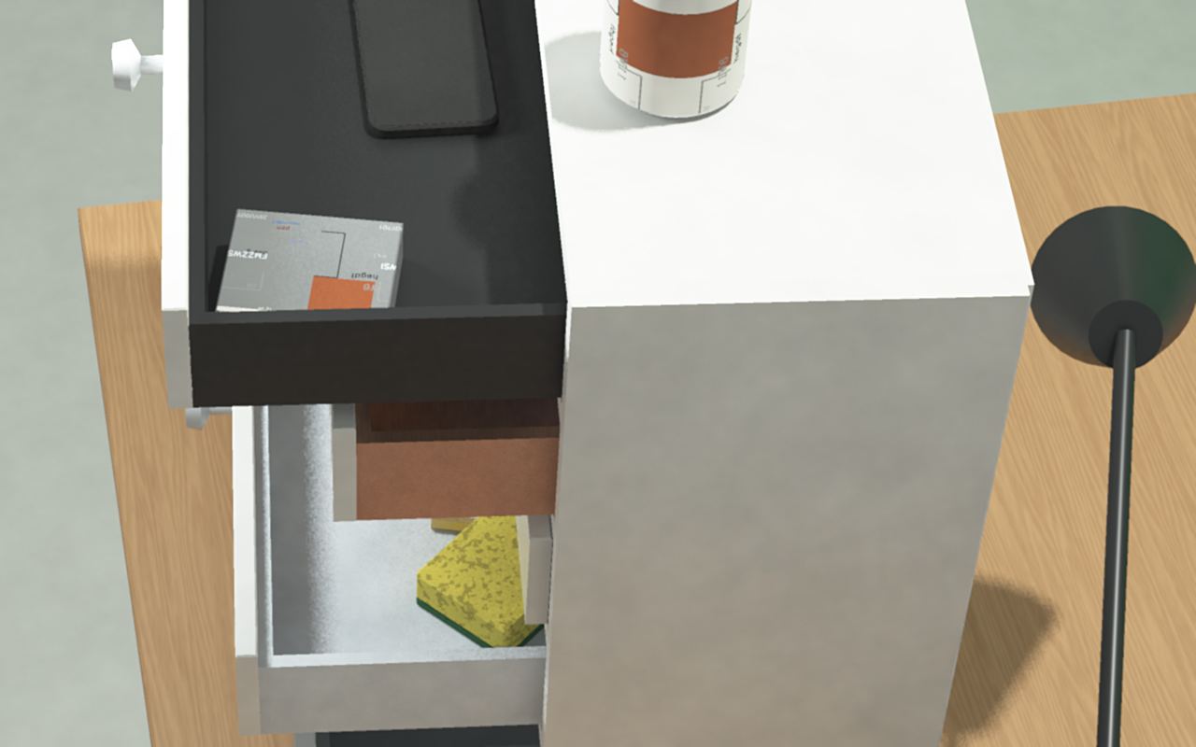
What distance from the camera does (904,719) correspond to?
1.84 metres

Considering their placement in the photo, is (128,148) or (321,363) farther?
(128,148)

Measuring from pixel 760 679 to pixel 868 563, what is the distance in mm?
107

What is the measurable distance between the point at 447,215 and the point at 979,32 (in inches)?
87.59

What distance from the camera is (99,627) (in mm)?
3209

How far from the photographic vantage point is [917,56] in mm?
1717

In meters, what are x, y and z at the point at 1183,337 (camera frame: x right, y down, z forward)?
(0.395, -0.024, 2.237)

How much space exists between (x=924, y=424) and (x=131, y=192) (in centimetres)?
208.8

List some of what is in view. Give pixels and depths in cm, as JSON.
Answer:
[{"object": "box", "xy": [309, 262], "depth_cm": 167.7}]

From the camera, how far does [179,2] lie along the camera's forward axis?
1.74 meters

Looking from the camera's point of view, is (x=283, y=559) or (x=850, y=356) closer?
(x=850, y=356)

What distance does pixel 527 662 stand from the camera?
1.81 metres

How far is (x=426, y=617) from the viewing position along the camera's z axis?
1.90 m

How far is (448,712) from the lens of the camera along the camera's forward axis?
6.042ft

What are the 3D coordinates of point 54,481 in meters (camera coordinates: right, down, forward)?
(-0.546, 0.108, 3.334)

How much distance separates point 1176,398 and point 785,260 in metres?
0.66

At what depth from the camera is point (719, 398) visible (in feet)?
5.36

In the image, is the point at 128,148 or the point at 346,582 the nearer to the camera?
the point at 346,582
